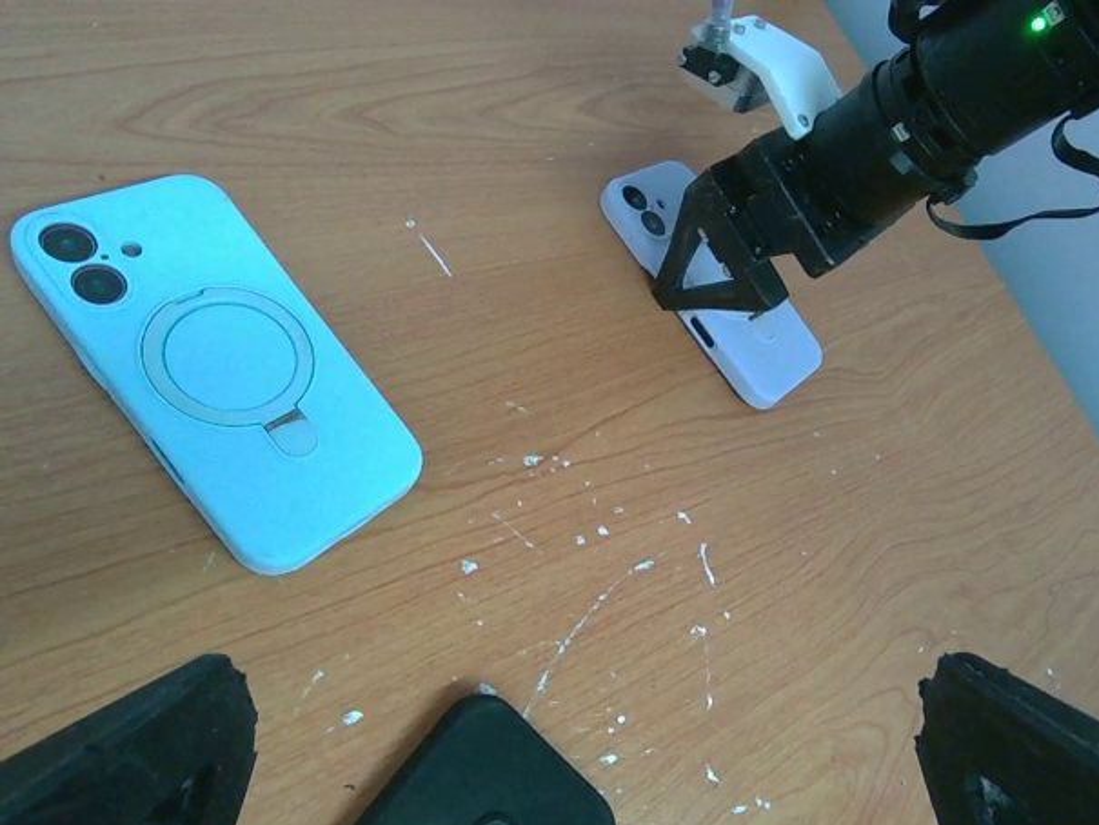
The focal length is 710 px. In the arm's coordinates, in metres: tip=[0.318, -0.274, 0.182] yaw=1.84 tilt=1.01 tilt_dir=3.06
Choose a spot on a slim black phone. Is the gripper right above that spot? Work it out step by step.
Slim black phone: pixel (485, 798)
Spot straight below the gripper: (329, 763)
Gap right in the picture ≈ 0.050 m
Gap up in the picture ≈ -0.010 m
Picture right, in the arm's axes = (cos(yaw), sin(yaw)) = (cos(1.84), sin(1.84)) = (-0.266, 0.964)
Picture up, in the arm's axes = (-sin(yaw), cos(yaw)) = (-0.964, -0.266)
Move = gap right * picture right + gap up * picture up = 0.050 * (-0.266, 0.964) + (-0.010) * (-0.964, -0.266) = (-0.004, 0.051) m
Target = tip + move = (0.318, -0.274) + (-0.004, 0.051) = (0.314, -0.223) m
Length of the move = sqrt((-0.004)^2 + 0.051^2) = 0.051 m
Lined up (within 0.02 m)? 0.051 >= 0.02, so no
